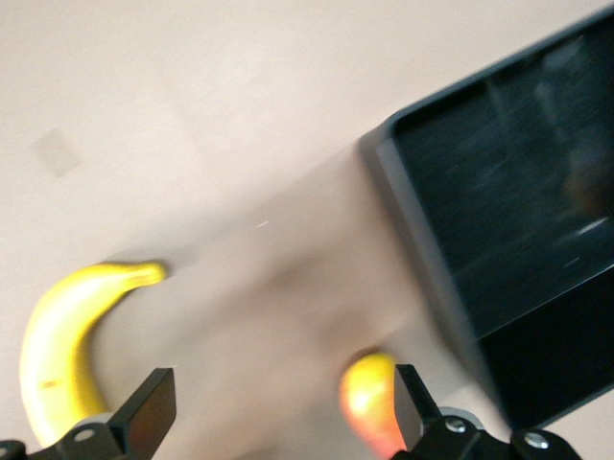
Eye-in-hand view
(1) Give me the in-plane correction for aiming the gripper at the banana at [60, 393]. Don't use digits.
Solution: one hundred seventy-four millimetres left, sixty-five millimetres down
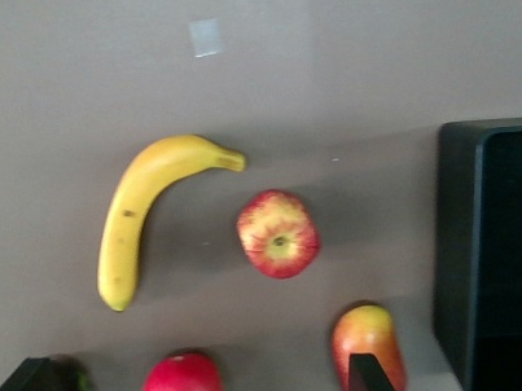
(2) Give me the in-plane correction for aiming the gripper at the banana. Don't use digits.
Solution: forty-four millimetres left, fifty-four millimetres up
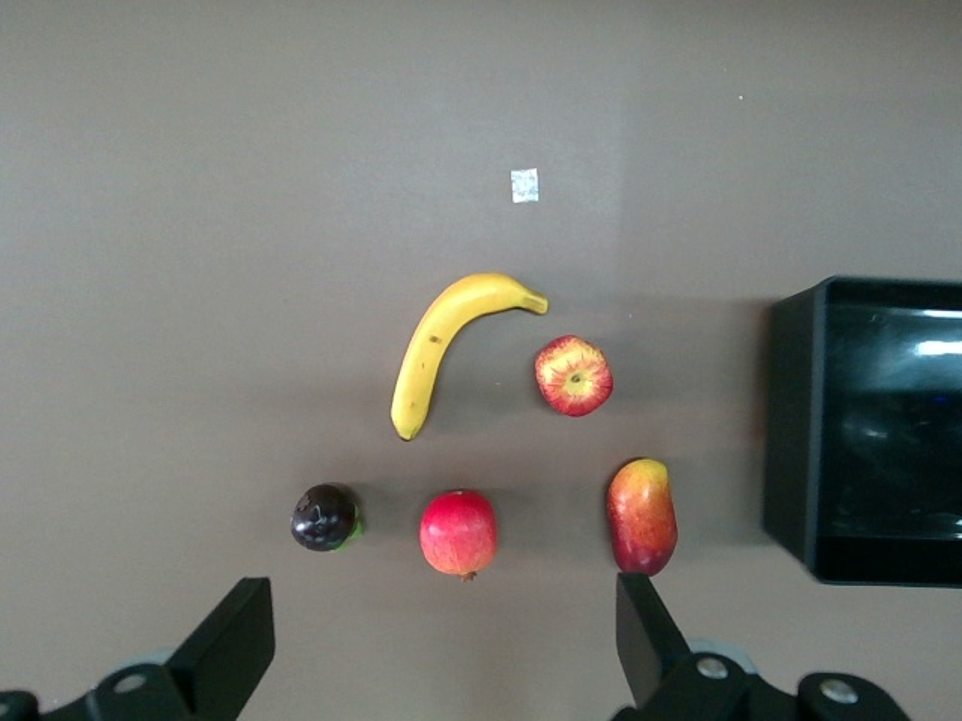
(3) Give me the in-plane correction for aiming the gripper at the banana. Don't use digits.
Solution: seven millimetres right, ninety-six millimetres up
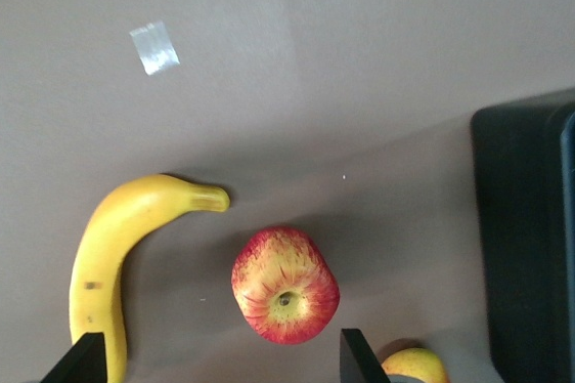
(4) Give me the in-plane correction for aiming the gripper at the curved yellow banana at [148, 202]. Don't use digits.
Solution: fifty-seven millimetres left, forty-four millimetres up
